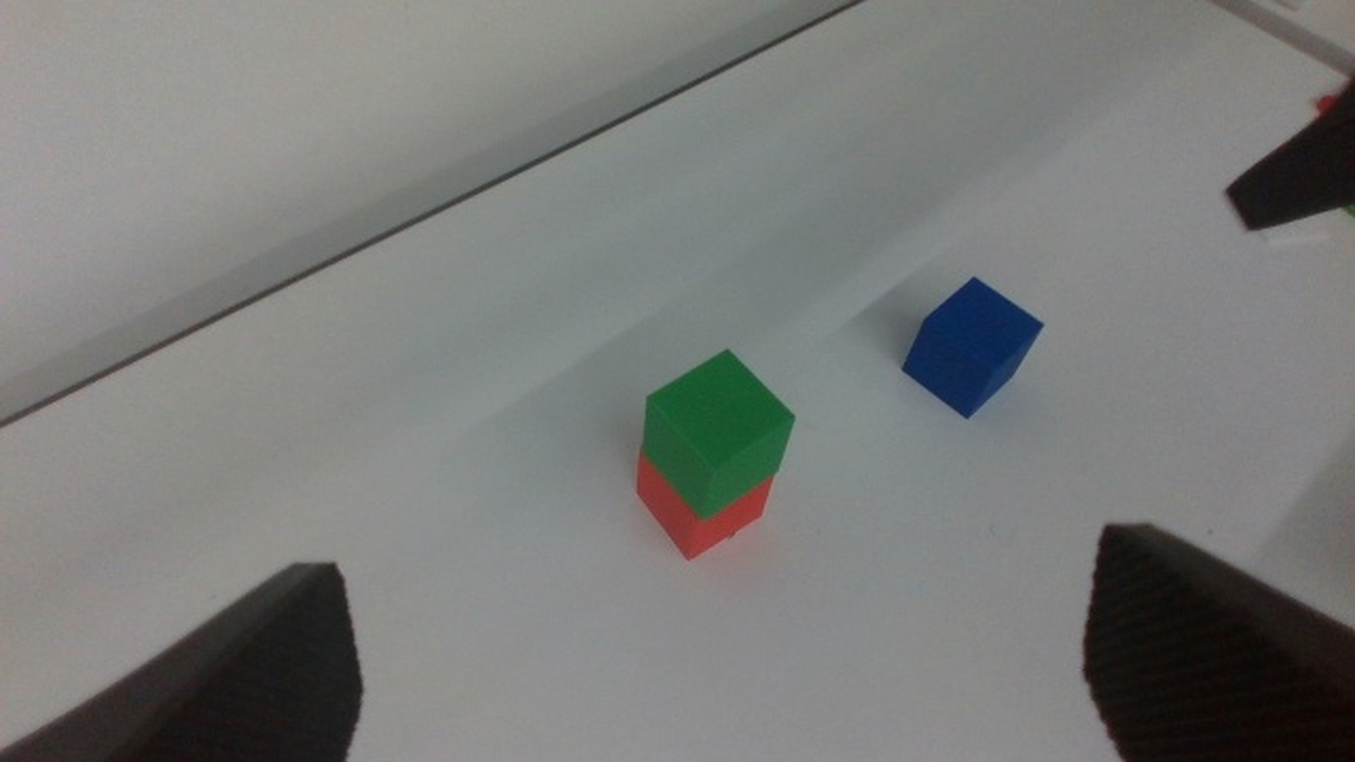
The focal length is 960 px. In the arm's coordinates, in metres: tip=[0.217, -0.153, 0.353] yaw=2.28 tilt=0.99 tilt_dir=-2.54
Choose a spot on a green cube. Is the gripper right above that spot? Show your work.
Green cube: pixel (716, 422)
Going straight down, the gripper lands: below the picture
Gap right in the picture ≈ 0.049 m
Gap up in the picture ≈ 0.194 m
Picture right, in the arm's axes = (cos(yaw), sin(yaw)) = (cos(2.28), sin(2.28)) = (-0.651, 0.759)
Picture up, in the arm's axes = (-sin(yaw), cos(yaw)) = (-0.759, -0.651)
Move = gap right × picture right + gap up × picture up = 0.049 × (-0.651, 0.759) + 0.194 × (-0.759, -0.651) = (-0.179, -0.089) m
Target = tip + move = (0.217, -0.153) + (-0.179, -0.089) = (0.038, -0.242) m
Distance to move = √((-0.179)² + (-0.089)²) = 0.200 m
Lined up (within 0.02 m)? 0.200 ≥ 0.02, so no
